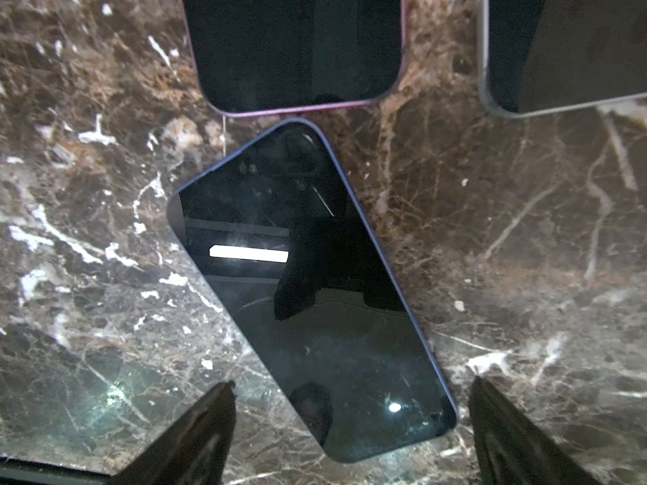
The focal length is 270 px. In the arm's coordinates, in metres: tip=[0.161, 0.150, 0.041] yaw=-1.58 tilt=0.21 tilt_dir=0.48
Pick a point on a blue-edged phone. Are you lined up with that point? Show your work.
Blue-edged phone: pixel (309, 294)
Where the gripper would land: (356, 338)
Error right in the image ≈ -0.020 m
Error up in the image ≈ 0.021 m
Image right, in the arm's axes = (cos(yaw), sin(yaw)) = (cos(-1.58), sin(-1.58)) = (-0.009, -1.000)
Image up, in the arm's axes = (-sin(yaw), cos(yaw)) = (1.000, -0.009)
Move = error right × image right + error up × image up = -0.020 × (-0.009, -1.000) + 0.021 × (1.000, -0.009) = (0.021, 0.020) m
Target = tip + move = (0.161, 0.150) + (0.021, 0.020) = (0.182, 0.170) m
Distance to move = √(0.021² + 0.020²) = 0.029 m
Lined up (within 0.02 m)? 0.029 ≥ 0.02, so no
